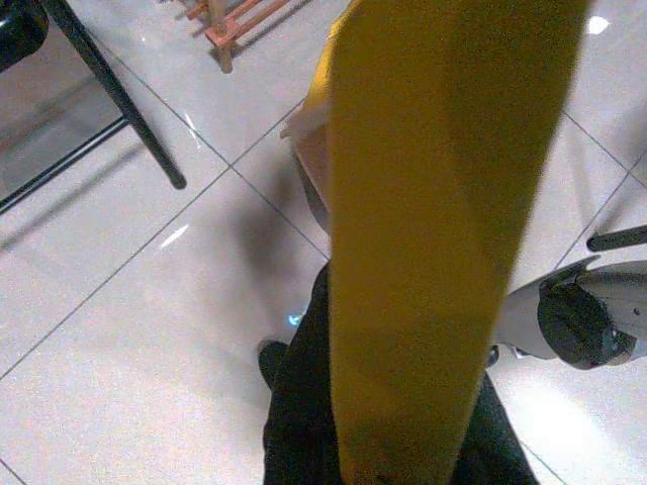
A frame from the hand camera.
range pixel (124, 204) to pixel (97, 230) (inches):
2
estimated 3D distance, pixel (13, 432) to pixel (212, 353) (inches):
12
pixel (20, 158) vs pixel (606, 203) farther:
pixel (606, 203)
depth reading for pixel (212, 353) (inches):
25
